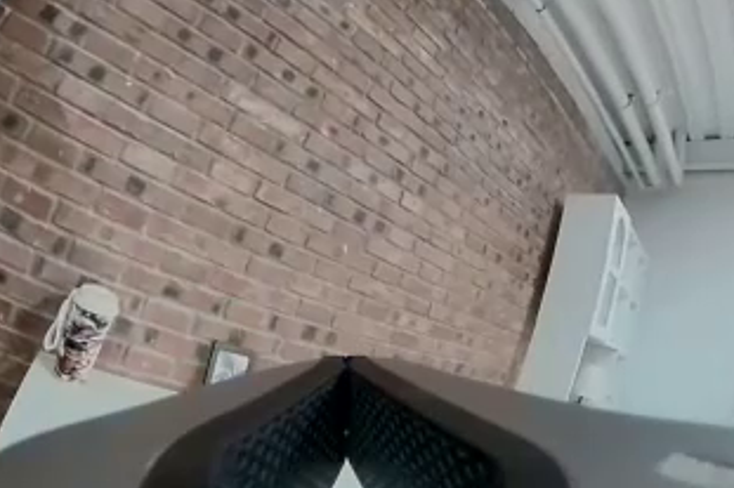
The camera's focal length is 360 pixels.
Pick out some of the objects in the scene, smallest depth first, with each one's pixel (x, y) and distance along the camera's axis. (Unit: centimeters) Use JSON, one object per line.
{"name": "small picture frame", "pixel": [225, 361], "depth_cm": 75.6}
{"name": "white cabinet", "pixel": [588, 310], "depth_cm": 129.0}

